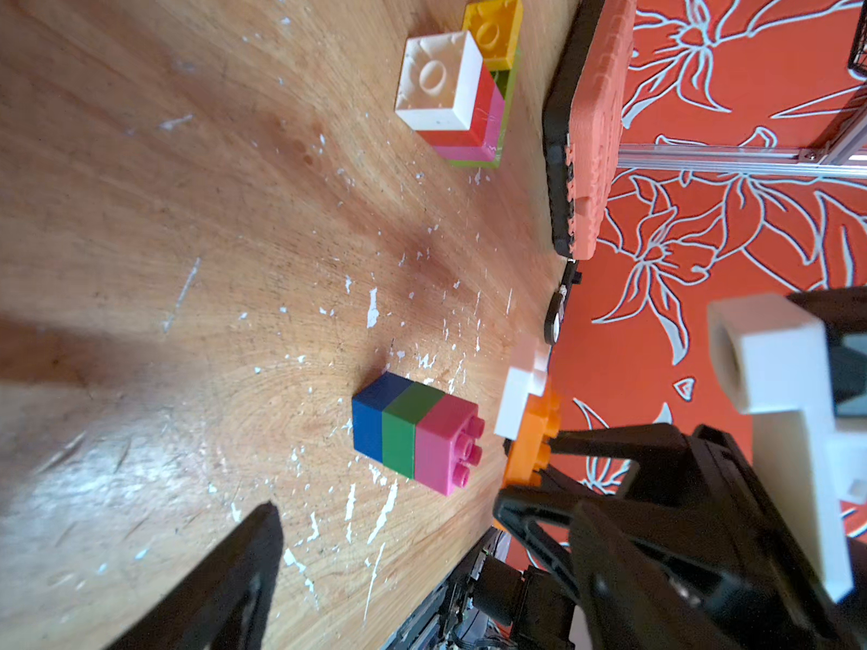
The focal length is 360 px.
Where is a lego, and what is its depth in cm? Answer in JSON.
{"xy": [441, 71], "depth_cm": 16.0}
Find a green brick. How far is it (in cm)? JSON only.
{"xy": [401, 416], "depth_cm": 17.6}
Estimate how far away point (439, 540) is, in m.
0.36
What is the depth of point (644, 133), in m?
0.76
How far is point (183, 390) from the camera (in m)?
0.11
